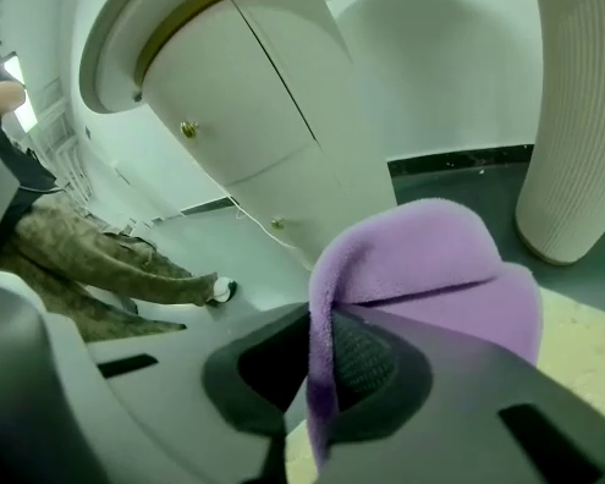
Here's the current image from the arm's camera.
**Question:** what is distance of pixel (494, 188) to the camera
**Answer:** Around 18.0in.

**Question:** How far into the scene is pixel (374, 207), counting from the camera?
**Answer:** Around 14.9in.

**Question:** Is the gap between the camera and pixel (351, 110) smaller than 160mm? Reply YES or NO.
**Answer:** NO.

